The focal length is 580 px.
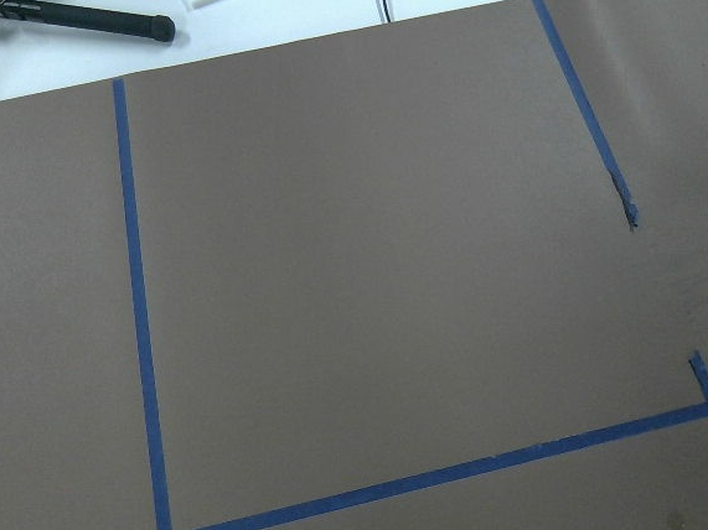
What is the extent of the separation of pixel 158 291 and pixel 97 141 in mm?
155

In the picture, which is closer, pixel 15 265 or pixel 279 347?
pixel 279 347

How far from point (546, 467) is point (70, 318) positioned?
37.5cm

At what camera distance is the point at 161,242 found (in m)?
0.474

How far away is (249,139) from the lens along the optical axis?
506 millimetres

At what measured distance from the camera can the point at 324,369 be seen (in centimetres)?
43.2

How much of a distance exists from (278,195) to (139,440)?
21.9 centimetres

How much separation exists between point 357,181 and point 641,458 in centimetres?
30.2

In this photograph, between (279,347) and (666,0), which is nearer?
(279,347)

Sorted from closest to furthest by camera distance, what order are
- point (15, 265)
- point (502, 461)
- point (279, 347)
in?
point (502, 461) < point (279, 347) < point (15, 265)

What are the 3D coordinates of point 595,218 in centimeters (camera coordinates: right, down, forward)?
(19.7, -3.8, 46.9)

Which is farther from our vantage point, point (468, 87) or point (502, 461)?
point (468, 87)

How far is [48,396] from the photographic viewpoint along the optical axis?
0.432 m

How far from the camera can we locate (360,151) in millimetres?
498

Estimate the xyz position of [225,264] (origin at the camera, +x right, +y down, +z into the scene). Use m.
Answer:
(-0.104, 0.000, 0.465)

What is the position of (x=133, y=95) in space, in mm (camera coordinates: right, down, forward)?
(-199, -152, 526)

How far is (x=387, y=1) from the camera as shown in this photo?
2.021ft

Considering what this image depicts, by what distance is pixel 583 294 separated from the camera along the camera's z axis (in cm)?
44.7

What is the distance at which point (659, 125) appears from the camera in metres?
0.498

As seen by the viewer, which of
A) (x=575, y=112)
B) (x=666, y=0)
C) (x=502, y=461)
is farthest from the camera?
(x=666, y=0)

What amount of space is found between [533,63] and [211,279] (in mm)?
344

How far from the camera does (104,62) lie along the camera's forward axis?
61.4 centimetres

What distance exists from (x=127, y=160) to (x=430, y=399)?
325 millimetres
